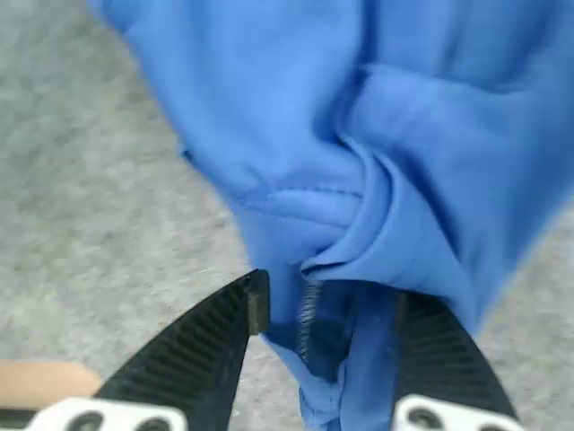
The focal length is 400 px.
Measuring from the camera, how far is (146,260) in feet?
0.481

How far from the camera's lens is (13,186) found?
13.4 cm

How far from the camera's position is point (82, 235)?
14.2 cm

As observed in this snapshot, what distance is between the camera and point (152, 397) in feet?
0.261

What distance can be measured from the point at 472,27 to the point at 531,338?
0.122 meters

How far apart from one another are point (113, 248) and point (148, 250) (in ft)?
0.040

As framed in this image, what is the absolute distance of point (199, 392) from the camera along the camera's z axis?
0.083m

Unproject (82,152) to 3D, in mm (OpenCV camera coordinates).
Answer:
(-68, -20, 130)

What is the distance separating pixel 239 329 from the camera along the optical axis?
0.355 ft

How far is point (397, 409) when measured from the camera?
0.075 metres

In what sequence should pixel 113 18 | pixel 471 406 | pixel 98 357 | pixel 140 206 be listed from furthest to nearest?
pixel 98 357, pixel 140 206, pixel 113 18, pixel 471 406

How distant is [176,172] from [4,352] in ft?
0.353

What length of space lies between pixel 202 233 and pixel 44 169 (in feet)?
0.179

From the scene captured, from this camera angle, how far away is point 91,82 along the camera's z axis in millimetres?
121

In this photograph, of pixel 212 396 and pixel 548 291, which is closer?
pixel 212 396

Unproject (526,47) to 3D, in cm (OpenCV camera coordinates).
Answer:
(6.5, -4.7, 11.4)

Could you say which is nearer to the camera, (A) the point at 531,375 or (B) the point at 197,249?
(B) the point at 197,249
